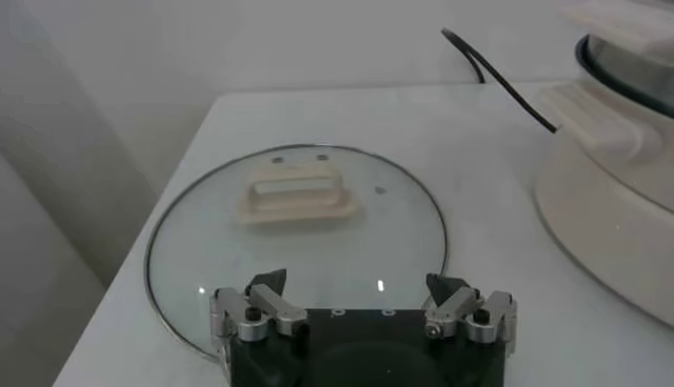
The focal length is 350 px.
Query: Depth estimate for pixel (407,162), please. Report lengths in centimeters.
Result: 41.8 cm
Query: camera to pixel (534,313) distance pls
Report lengths in centimeters.
Result: 26.7 cm
Query: What's the camera's distance to pixel (349,302)? Report lengths in centimeters.
Result: 27.5 cm
Query: Tell me if pixel (493,183) is beyond 16 cm from the camera.
Result: Yep
Query: Length of the straight line joining pixel (493,183) and pixel (291,256)? Report lengths in centimeters.
Result: 23.9 cm
Query: What distance is pixel (132,301) from the camera at? Report lengths in centimeters.
Result: 28.3 cm
